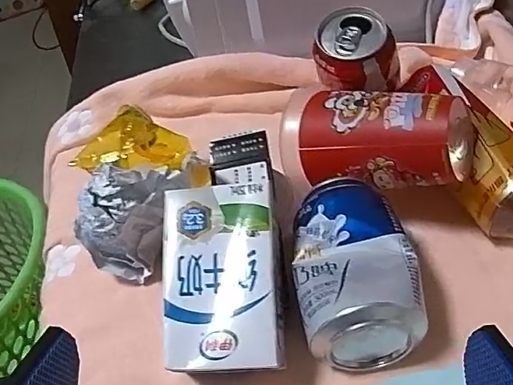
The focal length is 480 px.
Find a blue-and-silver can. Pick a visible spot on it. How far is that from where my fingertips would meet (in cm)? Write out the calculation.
Where the fingertips would meet: pixel (271, 329), depth ≈ 12.9 cm
Blue-and-silver can: pixel (359, 289), depth ≈ 24.2 cm
Ahead = object depth - fingertip depth = 24.2 - 12.9 = 11.3 cm
Right of the fingertips ≈ 4.6 cm
Down from the fingertips ≈ 1.1 cm
Total distance = √(ahead² + right² + down²) = √(11.3² + 4.6² + 1.1²) = 12.2 cm
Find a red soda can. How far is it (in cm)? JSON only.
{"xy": [354, 51], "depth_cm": 33.1}
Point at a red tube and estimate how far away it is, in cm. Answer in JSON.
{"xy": [373, 150], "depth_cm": 29.2}
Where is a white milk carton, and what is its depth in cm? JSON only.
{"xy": [221, 289], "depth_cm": 25.5}
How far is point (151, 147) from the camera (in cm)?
35.3
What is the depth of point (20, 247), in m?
0.567
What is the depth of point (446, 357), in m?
0.261
